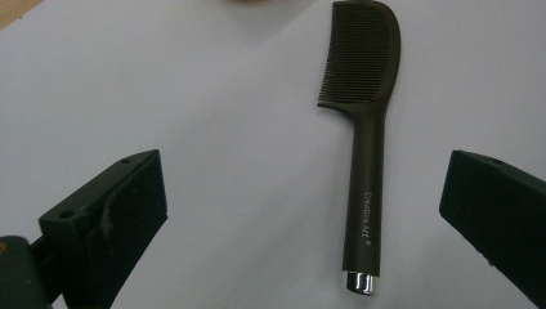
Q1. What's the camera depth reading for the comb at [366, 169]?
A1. About 16.6 cm

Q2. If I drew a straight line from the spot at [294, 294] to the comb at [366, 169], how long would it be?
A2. About 8.4 cm

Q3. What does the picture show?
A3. It shows a dark comb lying on a pale surface between two black gripper jaws.

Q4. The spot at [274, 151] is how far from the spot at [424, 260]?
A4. About 11.1 cm

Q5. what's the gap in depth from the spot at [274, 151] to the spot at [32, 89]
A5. About 5.2 cm

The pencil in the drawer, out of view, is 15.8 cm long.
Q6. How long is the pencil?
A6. 15.8 cm

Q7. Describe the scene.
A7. A dark comb with a long handle and a shiny silver end lies on a plain, pale surface. Two black gripper jaws reach in from the left and right sides. A small part of a tan object shows at the top edge.

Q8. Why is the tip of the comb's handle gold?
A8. The tip of the handle is shiny silver, not gold.

